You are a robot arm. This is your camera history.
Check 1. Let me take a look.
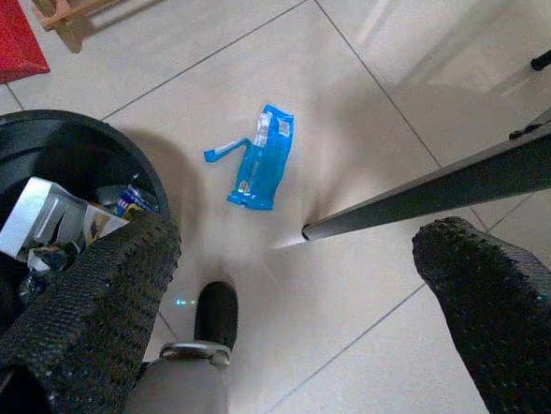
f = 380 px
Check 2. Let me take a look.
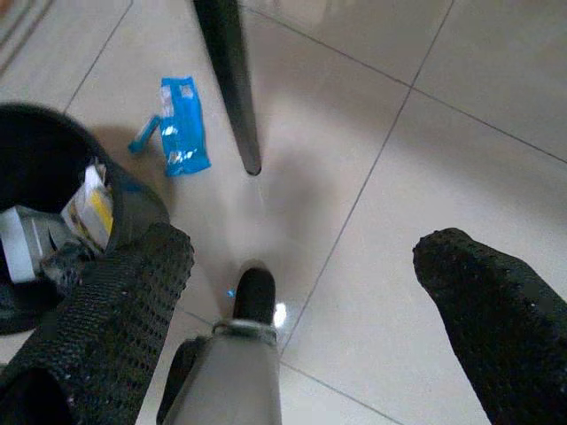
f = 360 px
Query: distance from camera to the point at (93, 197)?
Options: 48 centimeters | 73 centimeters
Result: 48 centimeters
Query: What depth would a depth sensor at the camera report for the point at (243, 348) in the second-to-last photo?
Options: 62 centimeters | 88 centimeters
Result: 62 centimeters
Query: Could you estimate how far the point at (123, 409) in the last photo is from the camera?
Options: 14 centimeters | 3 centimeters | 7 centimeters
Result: 7 centimeters
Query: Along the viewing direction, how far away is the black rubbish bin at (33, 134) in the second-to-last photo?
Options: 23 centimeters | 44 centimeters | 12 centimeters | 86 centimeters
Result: 44 centimeters
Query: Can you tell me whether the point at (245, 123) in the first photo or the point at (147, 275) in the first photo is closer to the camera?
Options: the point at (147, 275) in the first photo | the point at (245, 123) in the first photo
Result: the point at (147, 275) in the first photo
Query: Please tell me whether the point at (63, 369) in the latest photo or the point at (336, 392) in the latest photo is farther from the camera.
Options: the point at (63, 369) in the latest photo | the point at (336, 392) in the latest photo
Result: the point at (336, 392) in the latest photo
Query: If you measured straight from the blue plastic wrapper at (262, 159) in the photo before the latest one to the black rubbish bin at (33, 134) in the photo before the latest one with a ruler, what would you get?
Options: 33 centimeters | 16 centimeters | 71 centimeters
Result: 33 centimeters
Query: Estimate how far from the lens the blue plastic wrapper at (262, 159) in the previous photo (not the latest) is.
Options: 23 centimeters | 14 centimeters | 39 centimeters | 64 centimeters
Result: 64 centimeters
